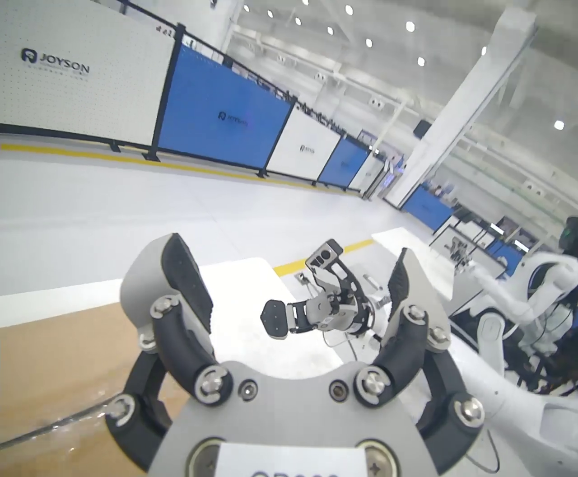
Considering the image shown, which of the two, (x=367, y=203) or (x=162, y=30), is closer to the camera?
(x=162, y=30)

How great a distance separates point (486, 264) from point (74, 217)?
3315 millimetres

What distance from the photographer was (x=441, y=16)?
140.20 inches

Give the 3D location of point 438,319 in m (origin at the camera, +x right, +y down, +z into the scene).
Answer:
(0.056, 0.031, 0.081)

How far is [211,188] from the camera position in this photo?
2.228 metres

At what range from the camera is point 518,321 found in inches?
41.92

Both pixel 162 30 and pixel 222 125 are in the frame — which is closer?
pixel 162 30

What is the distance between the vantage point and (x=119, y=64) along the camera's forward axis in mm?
1480

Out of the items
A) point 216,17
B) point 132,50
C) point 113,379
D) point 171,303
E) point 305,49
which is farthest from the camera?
point 305,49

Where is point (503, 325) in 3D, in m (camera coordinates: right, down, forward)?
(1.261, 0.519, 1.204)

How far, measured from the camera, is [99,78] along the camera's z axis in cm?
145.9

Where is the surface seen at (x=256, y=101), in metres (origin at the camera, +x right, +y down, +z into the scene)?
(-0.416, -1.545, 2.387)

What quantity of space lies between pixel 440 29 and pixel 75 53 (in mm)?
5809

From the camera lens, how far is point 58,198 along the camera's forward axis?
48.36 inches

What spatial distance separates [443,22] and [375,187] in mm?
3434

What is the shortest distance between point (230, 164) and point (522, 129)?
6.689 m

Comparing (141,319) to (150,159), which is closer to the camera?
(141,319)

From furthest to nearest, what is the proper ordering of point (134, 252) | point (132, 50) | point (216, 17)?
point (216, 17)
point (132, 50)
point (134, 252)

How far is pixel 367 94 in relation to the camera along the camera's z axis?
217.53 inches

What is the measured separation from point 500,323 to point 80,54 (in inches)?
128.17

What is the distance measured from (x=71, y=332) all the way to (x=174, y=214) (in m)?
1.612

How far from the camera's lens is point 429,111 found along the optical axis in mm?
5102

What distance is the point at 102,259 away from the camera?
110.0 cm
